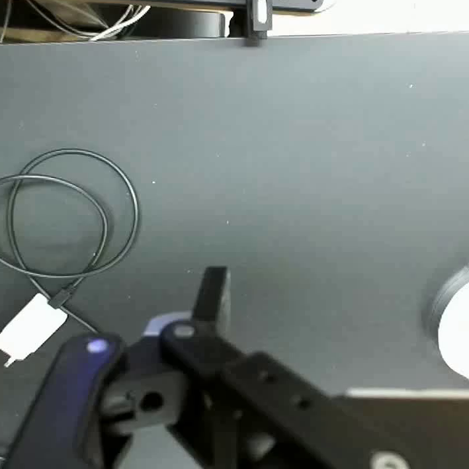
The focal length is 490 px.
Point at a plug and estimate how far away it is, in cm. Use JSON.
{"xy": [37, 322], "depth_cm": 50.4}
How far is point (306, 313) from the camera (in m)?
0.58
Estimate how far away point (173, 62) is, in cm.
47.9
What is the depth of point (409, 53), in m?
0.52
